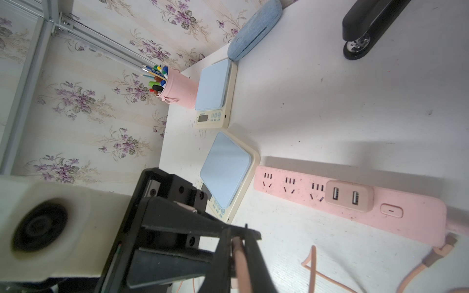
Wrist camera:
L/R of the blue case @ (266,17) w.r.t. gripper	right
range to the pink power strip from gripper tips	8 inches
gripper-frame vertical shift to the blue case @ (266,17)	6 inches up
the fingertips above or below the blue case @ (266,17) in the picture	below
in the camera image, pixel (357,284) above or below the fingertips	below
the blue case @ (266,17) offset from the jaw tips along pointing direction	15 inches
